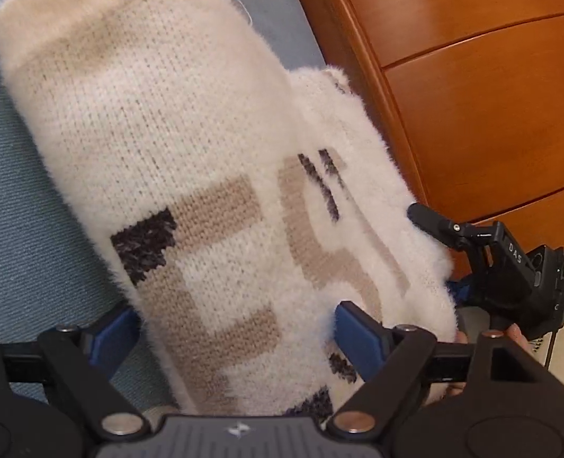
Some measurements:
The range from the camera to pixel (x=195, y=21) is 123mm.
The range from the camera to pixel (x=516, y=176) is 519mm.
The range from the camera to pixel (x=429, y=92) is 534mm.
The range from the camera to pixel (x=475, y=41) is 496mm.
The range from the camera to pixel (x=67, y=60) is 110mm.
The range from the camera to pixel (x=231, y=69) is 130mm.
